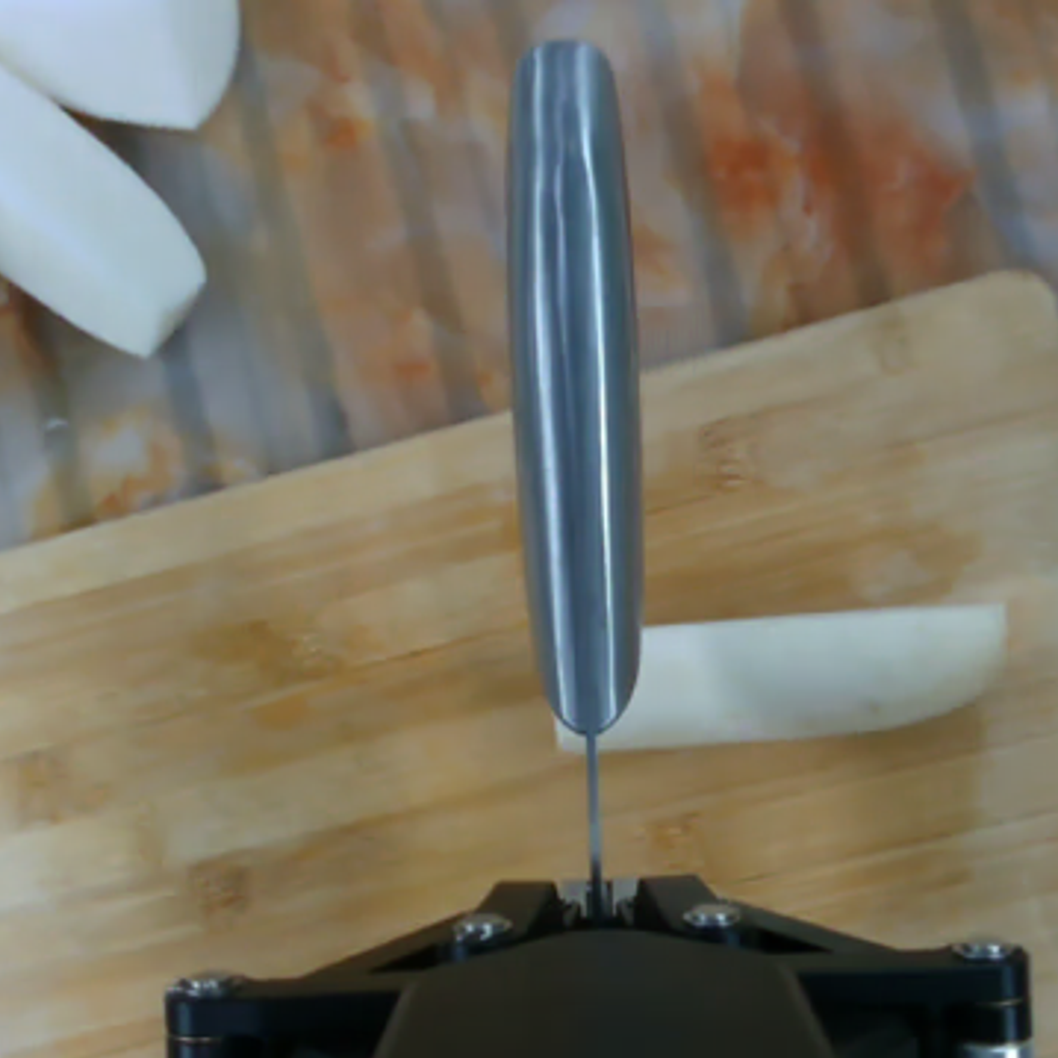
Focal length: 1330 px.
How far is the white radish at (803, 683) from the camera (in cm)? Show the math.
Real size ≈ 3.2 cm
Edges: (798, 614), (807, 737)
Apparent size = √((807 - 798)² + (737 - 614)²) = 123 px
Depth = focal length · real size / apparent size = 1330 · 3.2 / 123 = 34.6 cm
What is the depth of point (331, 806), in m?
0.368
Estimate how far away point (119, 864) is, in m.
0.374
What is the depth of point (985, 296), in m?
0.354
